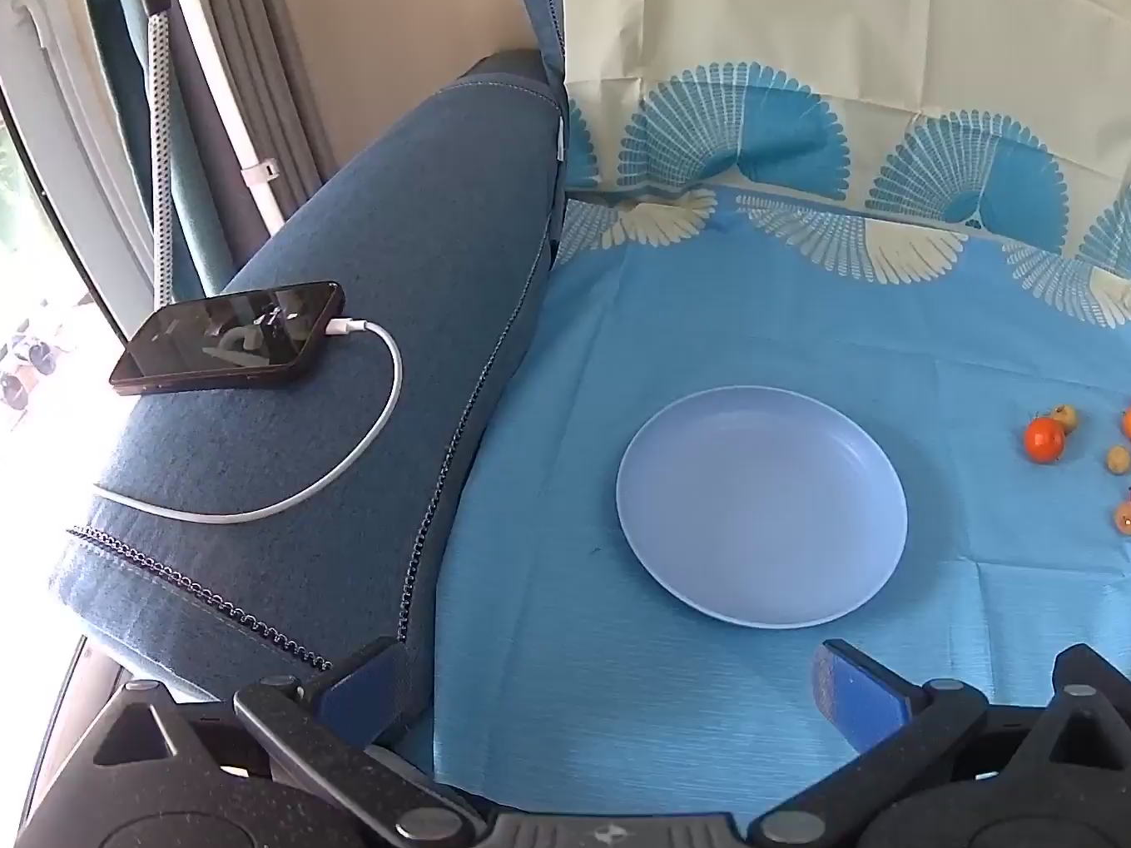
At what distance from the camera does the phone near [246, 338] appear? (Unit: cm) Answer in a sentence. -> The range from the camera to the phone near [246, 338] is 30.0cm.
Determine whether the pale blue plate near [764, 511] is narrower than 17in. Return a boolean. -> True
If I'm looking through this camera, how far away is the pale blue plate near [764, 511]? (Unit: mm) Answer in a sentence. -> Along the camera's viewing axis, the pale blue plate near [764, 511] is 418mm out.
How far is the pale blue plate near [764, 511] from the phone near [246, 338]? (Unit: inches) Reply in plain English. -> Straight-line distance, the pale blue plate near [764, 511] to the phone near [246, 338]: 13.7in.
